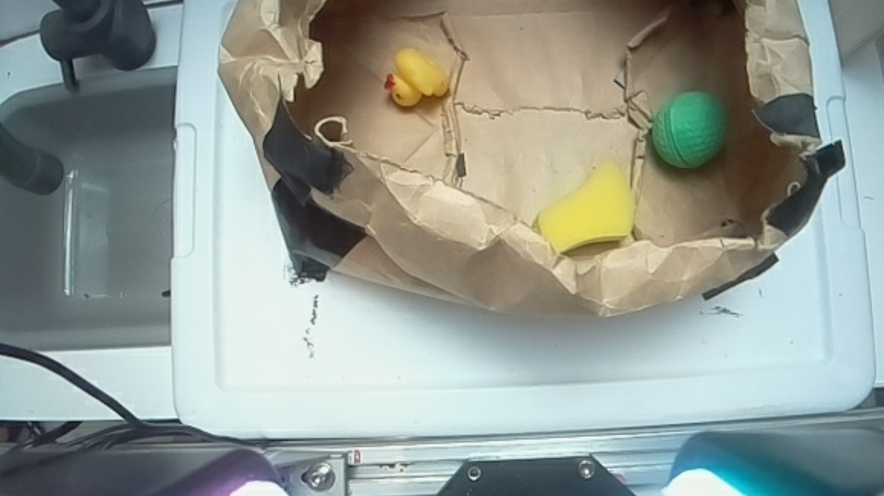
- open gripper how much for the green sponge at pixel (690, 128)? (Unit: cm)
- 3.9 cm
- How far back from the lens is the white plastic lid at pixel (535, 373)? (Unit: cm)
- 28.6 cm
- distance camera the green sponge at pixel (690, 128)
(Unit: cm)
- 26.3 cm
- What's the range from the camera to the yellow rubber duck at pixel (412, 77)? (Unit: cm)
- 28.7 cm
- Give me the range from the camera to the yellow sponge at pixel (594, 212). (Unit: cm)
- 27.1 cm
